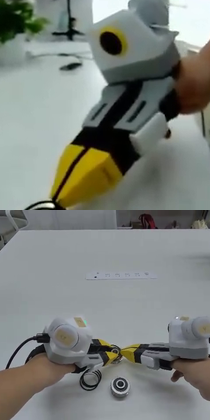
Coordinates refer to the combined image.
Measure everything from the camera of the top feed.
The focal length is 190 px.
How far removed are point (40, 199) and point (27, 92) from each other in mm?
289

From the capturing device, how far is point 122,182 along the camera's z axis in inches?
7.09

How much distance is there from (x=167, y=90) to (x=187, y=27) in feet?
17.842

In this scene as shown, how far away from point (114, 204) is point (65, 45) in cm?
131.3

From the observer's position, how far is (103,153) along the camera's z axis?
127mm

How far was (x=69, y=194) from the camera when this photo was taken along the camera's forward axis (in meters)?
0.116

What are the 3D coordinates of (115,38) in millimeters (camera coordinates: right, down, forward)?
(12, -58, 162)

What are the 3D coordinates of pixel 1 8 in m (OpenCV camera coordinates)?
(-0.350, -0.385, 0.571)

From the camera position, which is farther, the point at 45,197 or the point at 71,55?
the point at 71,55

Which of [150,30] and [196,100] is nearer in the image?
[150,30]

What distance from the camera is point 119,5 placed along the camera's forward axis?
462.9 cm

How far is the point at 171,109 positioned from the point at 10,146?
18.7cm

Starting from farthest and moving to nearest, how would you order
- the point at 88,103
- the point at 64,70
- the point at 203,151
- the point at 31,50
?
the point at 31,50 → the point at 64,70 → the point at 88,103 → the point at 203,151

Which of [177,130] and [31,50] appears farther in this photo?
[31,50]

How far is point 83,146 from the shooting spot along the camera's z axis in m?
0.147

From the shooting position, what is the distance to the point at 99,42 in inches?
6.73

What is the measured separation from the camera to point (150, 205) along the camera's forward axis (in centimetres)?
15.8

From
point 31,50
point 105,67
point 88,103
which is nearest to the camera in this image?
point 105,67

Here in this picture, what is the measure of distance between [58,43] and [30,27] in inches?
31.40

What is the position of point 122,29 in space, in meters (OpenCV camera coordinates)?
(0.019, -0.065, 0.156)

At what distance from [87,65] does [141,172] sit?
54.9 cm

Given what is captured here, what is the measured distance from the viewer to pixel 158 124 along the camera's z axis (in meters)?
0.134

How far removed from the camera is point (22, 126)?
0.256 meters
